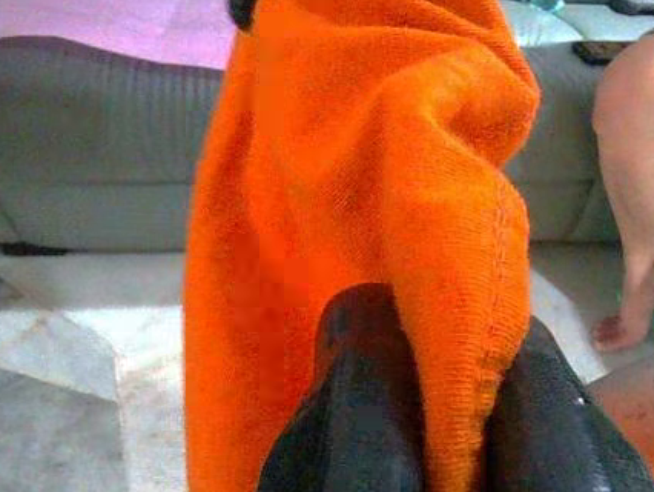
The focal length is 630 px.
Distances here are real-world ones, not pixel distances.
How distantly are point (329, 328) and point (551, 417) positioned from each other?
0.028 metres

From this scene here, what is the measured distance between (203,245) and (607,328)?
4.102ft

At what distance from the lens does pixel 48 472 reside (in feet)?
3.009

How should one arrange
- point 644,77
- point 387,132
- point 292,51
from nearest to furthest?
1. point 387,132
2. point 292,51
3. point 644,77

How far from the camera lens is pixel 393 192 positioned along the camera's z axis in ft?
0.252

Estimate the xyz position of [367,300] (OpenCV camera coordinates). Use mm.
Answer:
(5, 7, 74)

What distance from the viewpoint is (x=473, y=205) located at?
69mm

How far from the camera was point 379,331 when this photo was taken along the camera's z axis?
0.223 ft

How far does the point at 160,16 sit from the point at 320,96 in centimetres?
104.3

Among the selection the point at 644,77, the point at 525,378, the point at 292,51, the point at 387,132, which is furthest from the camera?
the point at 644,77

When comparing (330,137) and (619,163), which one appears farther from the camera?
(619,163)

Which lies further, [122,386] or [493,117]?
[122,386]

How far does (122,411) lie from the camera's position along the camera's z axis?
998 millimetres

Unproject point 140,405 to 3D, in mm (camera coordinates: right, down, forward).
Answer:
(-297, 256, 1010)

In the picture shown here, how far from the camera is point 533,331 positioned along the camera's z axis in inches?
2.71

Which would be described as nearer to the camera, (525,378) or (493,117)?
(525,378)

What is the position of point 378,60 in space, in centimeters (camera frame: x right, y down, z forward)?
(0.9, -3.0, 10.3)

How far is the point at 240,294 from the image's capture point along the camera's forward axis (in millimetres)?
123

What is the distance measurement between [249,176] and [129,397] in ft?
3.182

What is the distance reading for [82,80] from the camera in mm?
938

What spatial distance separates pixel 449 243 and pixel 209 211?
79 mm

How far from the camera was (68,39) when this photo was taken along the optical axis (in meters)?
0.907

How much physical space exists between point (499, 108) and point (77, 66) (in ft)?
3.102
